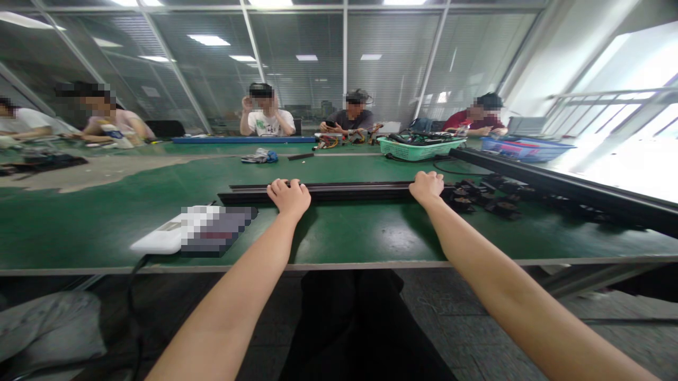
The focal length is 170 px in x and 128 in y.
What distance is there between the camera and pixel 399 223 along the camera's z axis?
14.47 inches

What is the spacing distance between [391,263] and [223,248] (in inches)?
11.20

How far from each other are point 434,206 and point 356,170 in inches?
17.48

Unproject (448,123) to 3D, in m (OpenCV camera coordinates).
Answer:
(1.134, -1.019, 1.744)

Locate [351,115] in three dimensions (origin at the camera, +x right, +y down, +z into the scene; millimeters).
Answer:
(96, -1041, 1601)

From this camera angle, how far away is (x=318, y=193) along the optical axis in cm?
44.2

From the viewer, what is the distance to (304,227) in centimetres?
35.8

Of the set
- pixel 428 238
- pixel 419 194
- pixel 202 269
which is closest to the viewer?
pixel 202 269

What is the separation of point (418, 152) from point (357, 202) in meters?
0.54

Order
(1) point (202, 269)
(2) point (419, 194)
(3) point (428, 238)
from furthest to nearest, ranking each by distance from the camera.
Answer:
1. (2) point (419, 194)
2. (3) point (428, 238)
3. (1) point (202, 269)

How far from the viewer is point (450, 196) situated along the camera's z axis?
0.46 metres

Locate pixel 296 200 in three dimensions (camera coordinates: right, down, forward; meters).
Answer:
(-0.098, 0.013, 0.361)

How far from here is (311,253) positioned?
299mm

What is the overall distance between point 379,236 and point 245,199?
0.37 meters

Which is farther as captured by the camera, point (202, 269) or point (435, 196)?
point (435, 196)

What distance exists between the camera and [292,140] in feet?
4.11

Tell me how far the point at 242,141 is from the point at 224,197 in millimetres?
1119

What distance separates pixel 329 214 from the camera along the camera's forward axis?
0.39 m

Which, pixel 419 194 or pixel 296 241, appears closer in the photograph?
pixel 296 241

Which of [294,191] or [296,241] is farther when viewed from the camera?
[294,191]

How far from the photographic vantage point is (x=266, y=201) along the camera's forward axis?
1.448ft

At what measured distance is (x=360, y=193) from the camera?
45.0 cm

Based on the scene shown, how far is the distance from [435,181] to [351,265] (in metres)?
0.31
